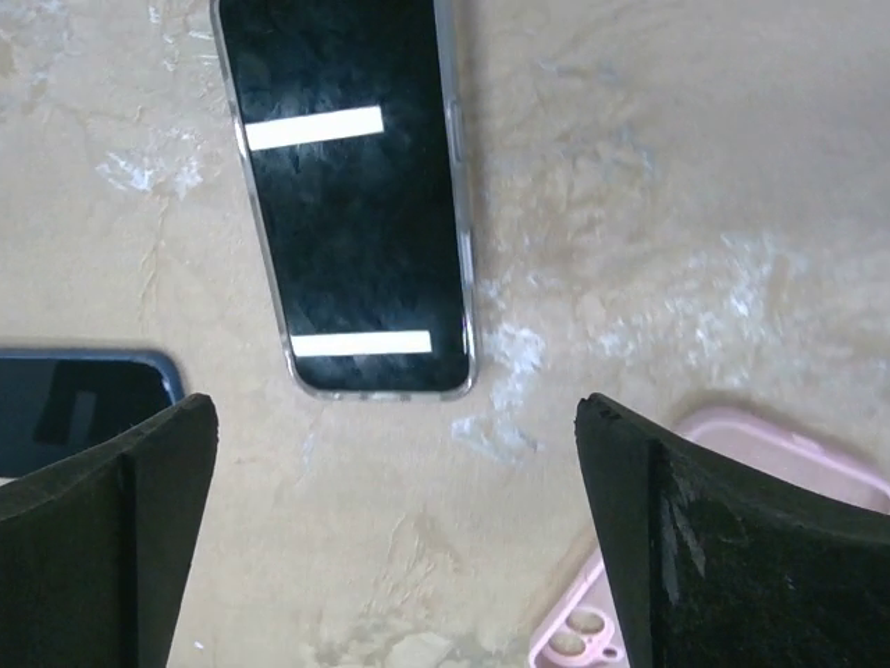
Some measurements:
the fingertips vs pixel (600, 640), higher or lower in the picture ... higher
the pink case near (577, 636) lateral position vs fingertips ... right: 8 centimeters
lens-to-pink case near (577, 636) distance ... 26 centimeters
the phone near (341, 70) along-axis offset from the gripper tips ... 10 centimeters
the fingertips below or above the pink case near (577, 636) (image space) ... above
